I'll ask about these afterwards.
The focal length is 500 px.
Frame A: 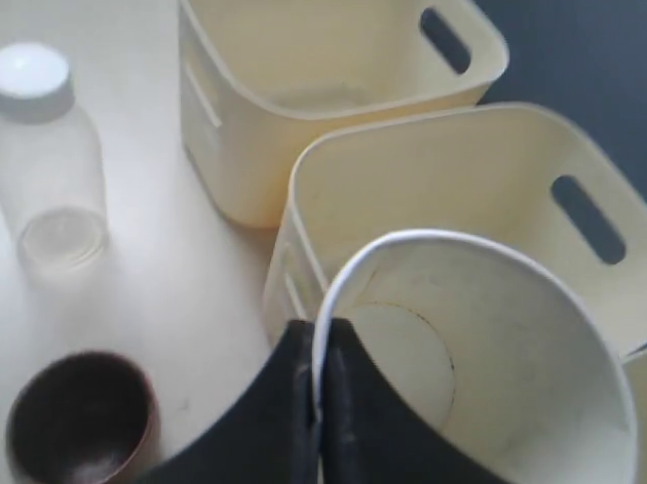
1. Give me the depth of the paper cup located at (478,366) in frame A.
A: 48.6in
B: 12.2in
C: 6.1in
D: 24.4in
C: 6.1in
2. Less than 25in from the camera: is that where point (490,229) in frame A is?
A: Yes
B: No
A: Yes
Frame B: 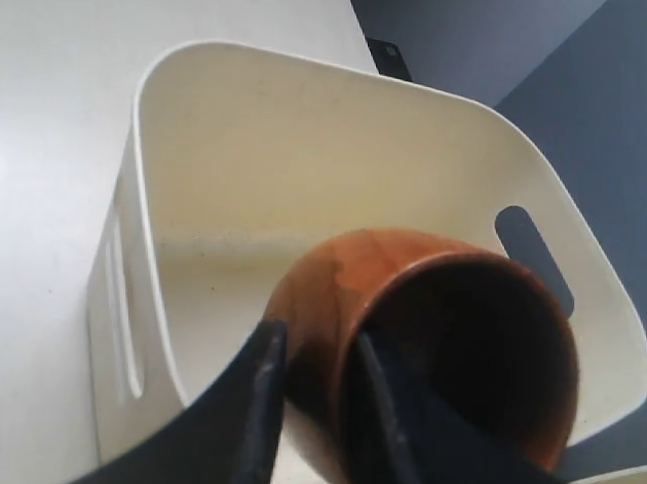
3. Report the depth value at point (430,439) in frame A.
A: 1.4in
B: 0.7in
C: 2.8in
C: 2.8in
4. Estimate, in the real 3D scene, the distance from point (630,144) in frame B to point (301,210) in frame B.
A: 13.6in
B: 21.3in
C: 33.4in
B: 21.3in
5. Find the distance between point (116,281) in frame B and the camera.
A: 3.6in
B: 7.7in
B: 7.7in
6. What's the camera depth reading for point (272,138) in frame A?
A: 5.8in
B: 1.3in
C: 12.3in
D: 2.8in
C: 12.3in
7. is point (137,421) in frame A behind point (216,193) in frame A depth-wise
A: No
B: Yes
A: No
